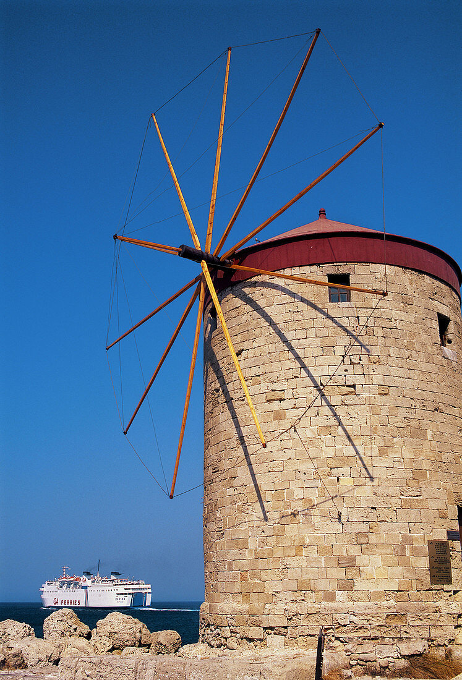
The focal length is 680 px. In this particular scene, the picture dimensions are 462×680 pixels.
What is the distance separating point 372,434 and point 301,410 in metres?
1.22

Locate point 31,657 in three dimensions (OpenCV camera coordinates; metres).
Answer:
(-3.59, 5.72, 12.22)

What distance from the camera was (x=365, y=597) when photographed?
10.3 m

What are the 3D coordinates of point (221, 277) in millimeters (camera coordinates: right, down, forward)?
(-184, -1234, 13461)

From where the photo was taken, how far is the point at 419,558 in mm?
10570

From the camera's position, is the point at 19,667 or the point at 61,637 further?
the point at 61,637

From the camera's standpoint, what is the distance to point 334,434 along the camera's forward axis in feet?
36.2

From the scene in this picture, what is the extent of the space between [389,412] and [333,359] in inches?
49.5

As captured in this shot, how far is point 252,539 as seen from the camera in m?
11.3

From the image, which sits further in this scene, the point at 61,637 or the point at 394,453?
the point at 61,637

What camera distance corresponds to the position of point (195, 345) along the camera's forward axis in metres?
12.9

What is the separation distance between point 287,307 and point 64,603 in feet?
253

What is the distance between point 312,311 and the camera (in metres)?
11.8

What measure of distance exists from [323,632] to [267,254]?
652cm

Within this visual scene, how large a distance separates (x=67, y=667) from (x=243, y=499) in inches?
149

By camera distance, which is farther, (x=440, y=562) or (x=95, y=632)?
(x=95, y=632)

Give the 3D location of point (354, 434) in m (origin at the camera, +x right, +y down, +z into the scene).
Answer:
(2.00, 1.54, 11.00)

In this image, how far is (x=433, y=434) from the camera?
1146cm

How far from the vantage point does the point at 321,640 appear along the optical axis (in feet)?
30.0

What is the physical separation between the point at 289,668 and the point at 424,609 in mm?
2656

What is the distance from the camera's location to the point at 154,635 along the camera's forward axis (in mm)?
13398
